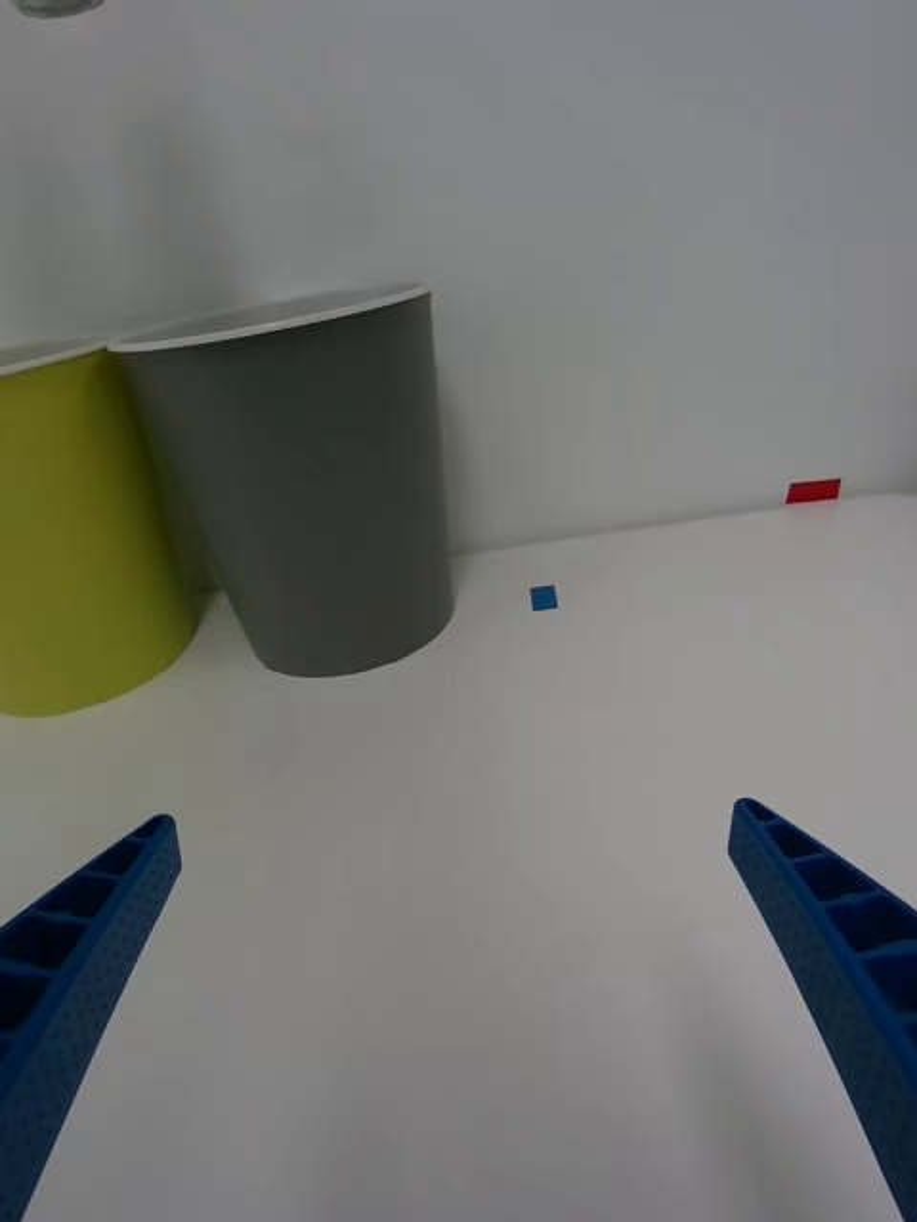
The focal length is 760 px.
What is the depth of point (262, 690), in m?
0.538
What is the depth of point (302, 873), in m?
0.376
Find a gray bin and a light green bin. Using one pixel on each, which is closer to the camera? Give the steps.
Gray bin: at (308, 497), depth ≈ 46.3 cm
Light green bin: at (79, 535), depth ≈ 51.7 cm
Depths: 46.3 < 51.7
Closer: gray bin
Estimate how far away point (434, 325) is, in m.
0.573
